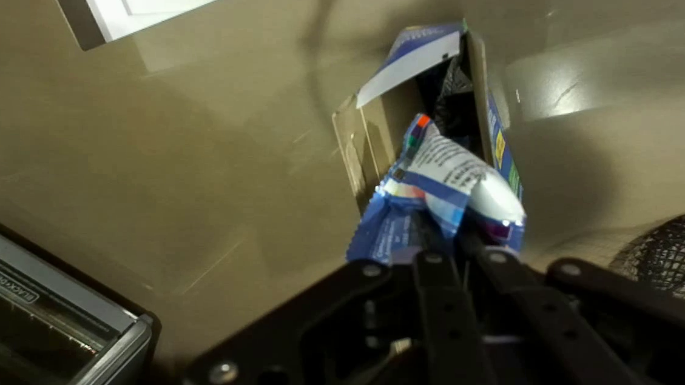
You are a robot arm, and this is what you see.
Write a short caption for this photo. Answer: Gripper holding a shiny packet over an open box
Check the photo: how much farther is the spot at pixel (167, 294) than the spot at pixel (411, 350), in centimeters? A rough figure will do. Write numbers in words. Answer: fifty-six centimetres
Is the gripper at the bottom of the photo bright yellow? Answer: No, it's black.
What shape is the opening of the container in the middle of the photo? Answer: Roughly rectangular
